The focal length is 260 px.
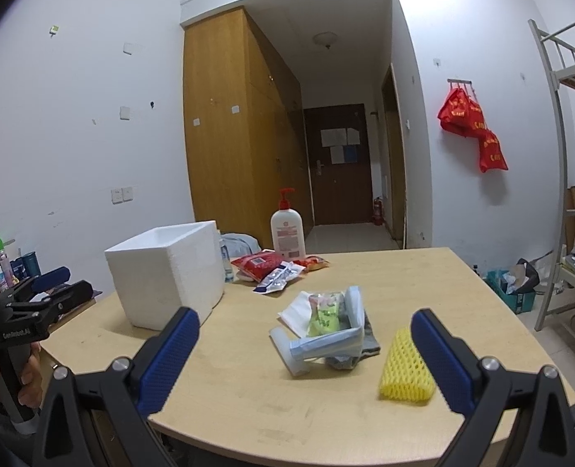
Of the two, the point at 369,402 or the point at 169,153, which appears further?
the point at 169,153

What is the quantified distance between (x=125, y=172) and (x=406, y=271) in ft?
5.216

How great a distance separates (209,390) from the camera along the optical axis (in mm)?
266

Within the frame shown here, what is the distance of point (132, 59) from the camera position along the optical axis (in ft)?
3.932

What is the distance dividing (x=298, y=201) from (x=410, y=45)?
239.5cm

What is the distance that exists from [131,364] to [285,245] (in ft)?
1.960

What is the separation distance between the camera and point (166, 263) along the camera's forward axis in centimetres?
36.2

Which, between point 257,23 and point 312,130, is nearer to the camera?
point 257,23

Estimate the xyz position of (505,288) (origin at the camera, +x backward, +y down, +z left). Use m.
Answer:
(-1.263, 0.385, -1.528)

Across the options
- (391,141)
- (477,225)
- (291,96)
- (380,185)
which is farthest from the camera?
(380,185)

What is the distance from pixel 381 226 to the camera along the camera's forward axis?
388.1 centimetres

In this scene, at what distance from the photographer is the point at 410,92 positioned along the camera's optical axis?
64.24 inches

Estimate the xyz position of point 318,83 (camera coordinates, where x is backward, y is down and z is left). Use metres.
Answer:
(-3.841, -2.599, -0.499)

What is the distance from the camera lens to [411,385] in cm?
20.6

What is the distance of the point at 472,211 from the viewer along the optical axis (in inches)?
56.61

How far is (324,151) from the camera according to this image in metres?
4.135

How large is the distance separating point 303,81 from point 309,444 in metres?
4.596

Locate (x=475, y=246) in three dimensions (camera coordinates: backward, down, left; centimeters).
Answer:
(-148.7, 9.4, -137.1)

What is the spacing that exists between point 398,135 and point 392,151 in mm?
283

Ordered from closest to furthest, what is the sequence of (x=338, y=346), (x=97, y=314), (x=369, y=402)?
(x=369, y=402) → (x=338, y=346) → (x=97, y=314)

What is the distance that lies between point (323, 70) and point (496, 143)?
3.018 metres

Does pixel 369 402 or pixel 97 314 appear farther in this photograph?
pixel 97 314

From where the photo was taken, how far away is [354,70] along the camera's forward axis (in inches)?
130.66
